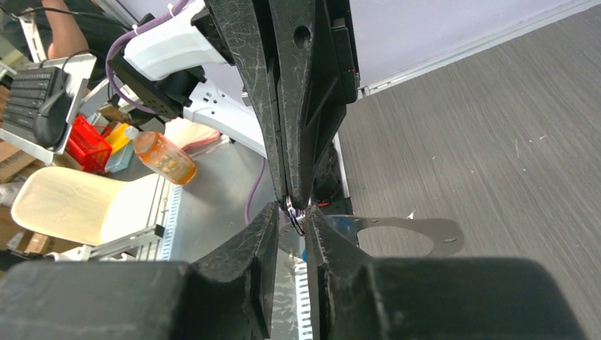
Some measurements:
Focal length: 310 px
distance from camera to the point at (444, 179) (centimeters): 53.7
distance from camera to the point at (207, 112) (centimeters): 47.5
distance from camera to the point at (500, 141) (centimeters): 52.5
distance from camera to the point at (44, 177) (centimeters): 150.2
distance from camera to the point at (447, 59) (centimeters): 67.7
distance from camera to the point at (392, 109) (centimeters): 66.5
